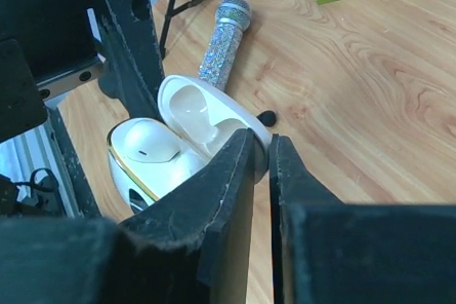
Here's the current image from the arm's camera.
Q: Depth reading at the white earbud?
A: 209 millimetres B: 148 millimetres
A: B
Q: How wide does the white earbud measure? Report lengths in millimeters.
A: 18 millimetres
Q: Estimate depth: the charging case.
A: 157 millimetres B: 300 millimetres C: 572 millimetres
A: A
